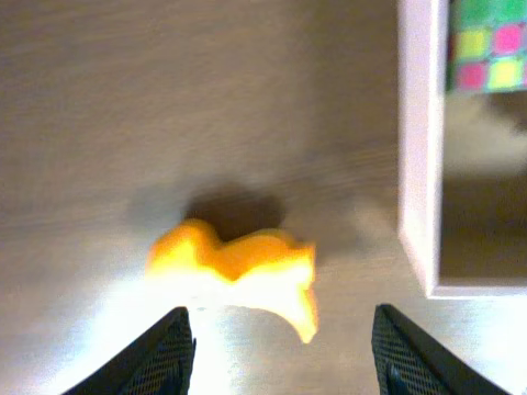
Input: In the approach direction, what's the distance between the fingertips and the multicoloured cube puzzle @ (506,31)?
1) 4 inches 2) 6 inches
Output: 2
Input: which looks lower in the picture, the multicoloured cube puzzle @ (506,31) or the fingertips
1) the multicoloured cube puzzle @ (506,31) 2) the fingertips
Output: 2
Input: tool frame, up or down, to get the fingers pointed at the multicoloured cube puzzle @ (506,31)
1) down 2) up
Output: 2
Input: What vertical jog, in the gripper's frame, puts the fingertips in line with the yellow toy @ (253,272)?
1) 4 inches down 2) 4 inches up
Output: 1
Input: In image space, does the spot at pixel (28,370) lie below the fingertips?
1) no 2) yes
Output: 2
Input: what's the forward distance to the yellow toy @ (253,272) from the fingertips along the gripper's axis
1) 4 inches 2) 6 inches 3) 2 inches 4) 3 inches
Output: 2
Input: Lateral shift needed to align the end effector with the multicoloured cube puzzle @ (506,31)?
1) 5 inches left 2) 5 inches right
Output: 2
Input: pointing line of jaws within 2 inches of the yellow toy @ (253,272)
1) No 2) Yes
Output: 1
